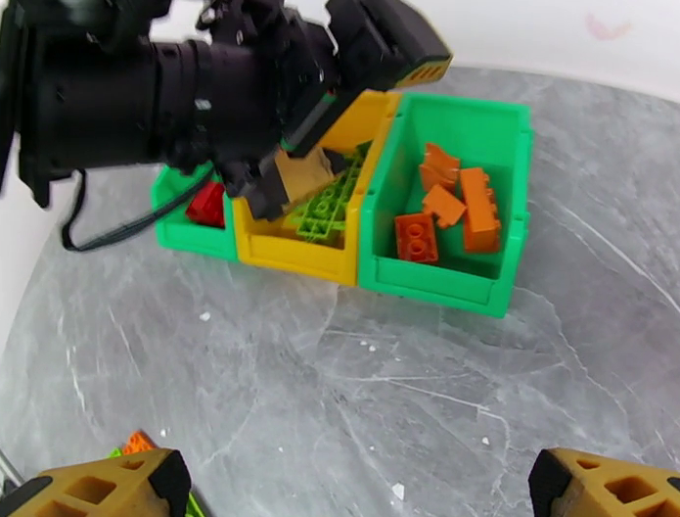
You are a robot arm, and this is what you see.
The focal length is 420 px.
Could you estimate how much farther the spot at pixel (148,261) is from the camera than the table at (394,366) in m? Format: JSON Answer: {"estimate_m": 0.142}
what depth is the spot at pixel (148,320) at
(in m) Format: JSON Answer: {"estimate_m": 0.421}
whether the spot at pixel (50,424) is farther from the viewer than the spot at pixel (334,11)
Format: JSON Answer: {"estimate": true}
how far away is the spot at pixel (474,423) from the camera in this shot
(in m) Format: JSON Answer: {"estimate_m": 0.283}
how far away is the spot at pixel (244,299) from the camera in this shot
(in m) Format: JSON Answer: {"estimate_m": 0.396}
